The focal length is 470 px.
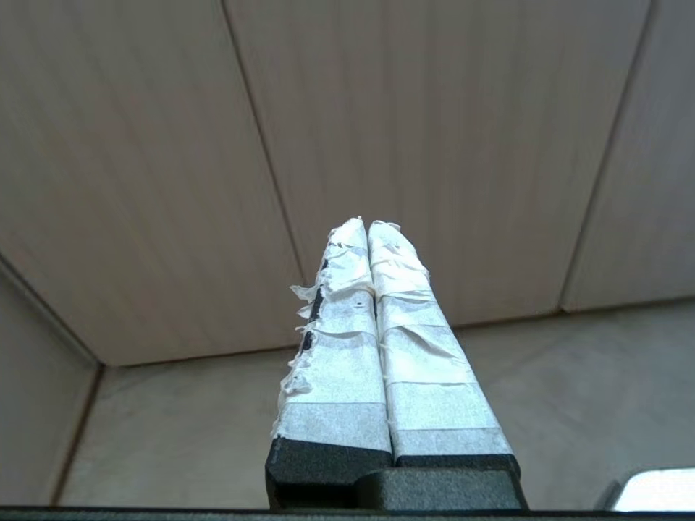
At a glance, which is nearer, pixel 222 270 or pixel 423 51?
pixel 423 51

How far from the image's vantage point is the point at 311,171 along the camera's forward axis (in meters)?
0.576

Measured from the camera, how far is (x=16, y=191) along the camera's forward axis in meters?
0.551

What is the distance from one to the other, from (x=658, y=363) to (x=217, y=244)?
2.425 feet

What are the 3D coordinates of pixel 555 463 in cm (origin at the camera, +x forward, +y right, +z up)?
(70.6, 31.1, -30.5)

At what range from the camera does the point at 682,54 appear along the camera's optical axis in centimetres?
51.2

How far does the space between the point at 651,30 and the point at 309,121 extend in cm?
36.4

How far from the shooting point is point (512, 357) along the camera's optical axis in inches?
32.82

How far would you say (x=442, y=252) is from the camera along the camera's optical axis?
27.78 inches

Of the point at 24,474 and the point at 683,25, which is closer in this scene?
the point at 683,25

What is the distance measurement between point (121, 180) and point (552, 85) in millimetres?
507

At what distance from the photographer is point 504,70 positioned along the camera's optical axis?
508mm

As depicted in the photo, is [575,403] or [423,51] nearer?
[423,51]

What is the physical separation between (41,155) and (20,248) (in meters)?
0.170

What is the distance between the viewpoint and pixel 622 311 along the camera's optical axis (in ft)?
2.847

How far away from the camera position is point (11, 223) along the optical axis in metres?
0.584

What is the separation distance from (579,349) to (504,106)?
0.492 meters

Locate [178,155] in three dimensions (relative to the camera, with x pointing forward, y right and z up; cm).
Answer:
(54.0, -19.8, 12.2)

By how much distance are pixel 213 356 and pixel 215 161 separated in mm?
463

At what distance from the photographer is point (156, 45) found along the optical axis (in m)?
0.449

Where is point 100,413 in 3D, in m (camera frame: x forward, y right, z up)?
(0.825, -0.449, -0.279)
